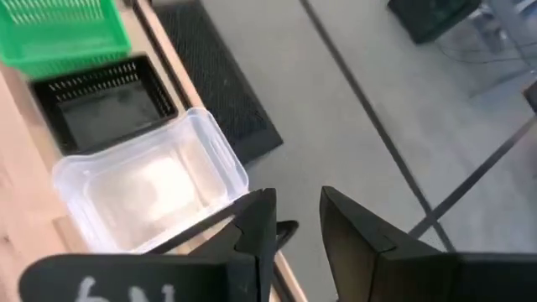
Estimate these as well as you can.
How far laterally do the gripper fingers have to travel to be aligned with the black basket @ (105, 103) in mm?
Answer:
left 286
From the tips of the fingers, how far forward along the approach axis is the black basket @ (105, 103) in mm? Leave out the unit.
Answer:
345
